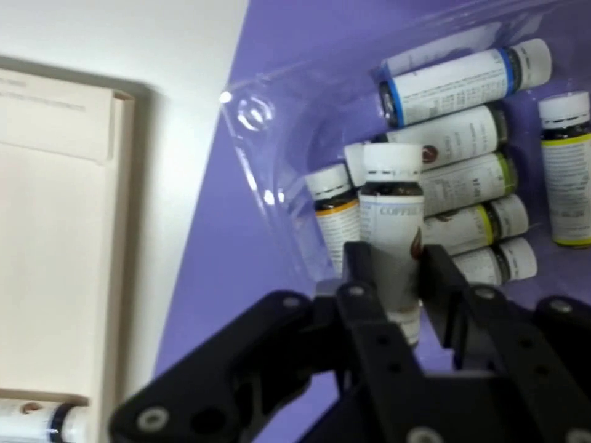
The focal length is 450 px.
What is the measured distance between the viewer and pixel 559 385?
8.2 cm

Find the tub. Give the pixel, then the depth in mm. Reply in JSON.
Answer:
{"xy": [263, 147], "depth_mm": 251}

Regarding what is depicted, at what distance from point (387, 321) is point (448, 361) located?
0.611ft

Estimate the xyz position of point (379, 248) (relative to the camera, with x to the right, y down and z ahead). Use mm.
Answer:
(31, 10, 164)

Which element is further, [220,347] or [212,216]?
[212,216]

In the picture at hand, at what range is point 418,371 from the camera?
3.45 inches

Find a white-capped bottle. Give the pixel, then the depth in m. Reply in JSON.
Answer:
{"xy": [390, 216], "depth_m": 0.160}

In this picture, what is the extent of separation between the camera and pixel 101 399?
0.28 meters

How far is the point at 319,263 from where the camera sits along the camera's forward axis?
10.51 inches

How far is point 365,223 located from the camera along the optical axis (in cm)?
16.8

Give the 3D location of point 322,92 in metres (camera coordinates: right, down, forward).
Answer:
(0.015, -0.069, 0.240)

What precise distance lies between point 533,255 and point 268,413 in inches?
7.28

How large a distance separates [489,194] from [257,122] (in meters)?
0.13

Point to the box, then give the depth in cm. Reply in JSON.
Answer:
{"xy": [29, 104], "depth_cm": 22.2}

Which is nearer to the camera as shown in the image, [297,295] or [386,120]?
[297,295]

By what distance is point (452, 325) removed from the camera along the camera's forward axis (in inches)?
5.30

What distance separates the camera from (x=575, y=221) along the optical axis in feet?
0.75

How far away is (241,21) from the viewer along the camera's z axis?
235 millimetres

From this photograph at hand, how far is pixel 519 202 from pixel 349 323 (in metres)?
0.17

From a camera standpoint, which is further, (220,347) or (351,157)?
(351,157)
